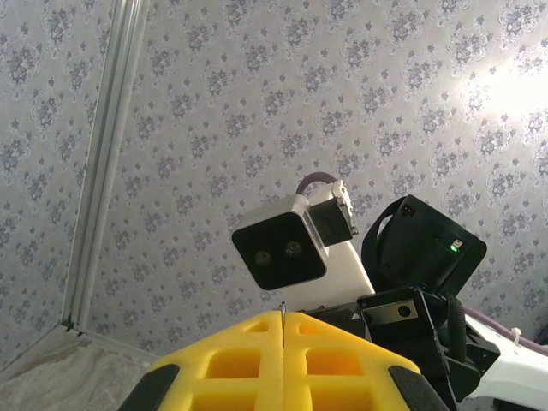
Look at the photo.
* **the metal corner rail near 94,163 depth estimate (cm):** 68
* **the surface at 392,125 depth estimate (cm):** 63
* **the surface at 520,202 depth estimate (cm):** 64
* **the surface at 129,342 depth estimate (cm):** 83
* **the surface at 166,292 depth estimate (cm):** 78
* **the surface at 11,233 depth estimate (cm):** 54
